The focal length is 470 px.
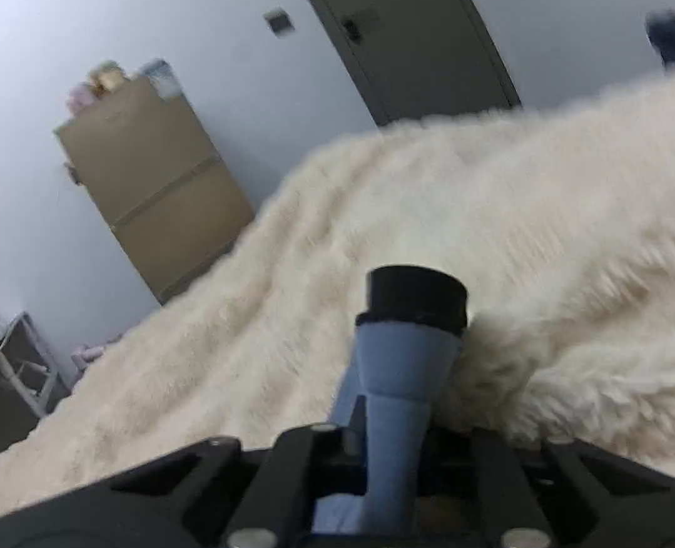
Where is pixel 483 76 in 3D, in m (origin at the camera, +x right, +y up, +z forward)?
(0.658, 0.927, 1.967)

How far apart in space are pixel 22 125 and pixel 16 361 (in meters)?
0.83

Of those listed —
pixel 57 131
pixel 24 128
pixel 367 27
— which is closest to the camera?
pixel 57 131

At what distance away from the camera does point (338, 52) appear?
1742mm

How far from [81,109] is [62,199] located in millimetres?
466

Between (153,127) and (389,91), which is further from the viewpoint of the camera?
(389,91)

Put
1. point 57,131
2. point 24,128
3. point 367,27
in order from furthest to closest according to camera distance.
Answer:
point 367,27, point 24,128, point 57,131

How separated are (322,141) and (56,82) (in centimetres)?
107.4

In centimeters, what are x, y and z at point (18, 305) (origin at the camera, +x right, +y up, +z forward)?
(-119.6, -9.8, 145.1)

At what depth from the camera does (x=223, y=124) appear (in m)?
1.65

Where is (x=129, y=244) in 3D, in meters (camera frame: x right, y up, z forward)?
(-0.590, 0.087, 1.236)

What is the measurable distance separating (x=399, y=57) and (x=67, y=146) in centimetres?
133.9

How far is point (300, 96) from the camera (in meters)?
1.73

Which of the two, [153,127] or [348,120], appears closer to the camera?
[153,127]

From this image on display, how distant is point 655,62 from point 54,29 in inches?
90.94

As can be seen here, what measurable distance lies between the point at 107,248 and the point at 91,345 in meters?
0.36

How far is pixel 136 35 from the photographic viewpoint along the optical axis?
4.845 ft

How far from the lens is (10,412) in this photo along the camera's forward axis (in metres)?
1.34

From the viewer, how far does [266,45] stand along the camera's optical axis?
1.66 metres

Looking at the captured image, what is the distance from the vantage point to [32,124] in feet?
4.56

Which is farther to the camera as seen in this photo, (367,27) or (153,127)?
(367,27)

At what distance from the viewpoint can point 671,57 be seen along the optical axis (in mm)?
1248

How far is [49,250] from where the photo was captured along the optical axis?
1.48 metres
